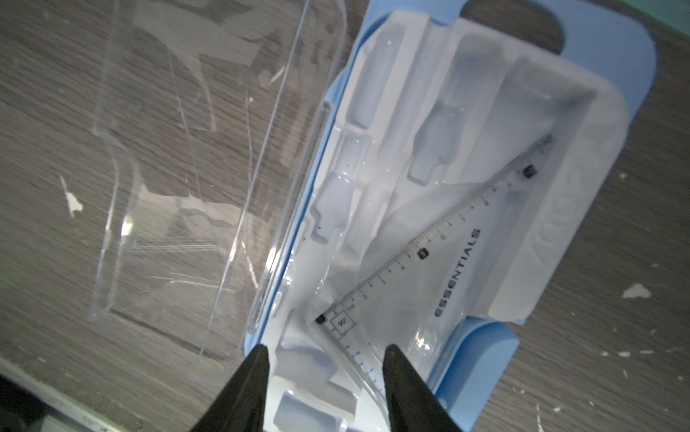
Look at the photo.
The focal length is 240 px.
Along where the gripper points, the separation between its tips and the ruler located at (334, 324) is 15 mm.
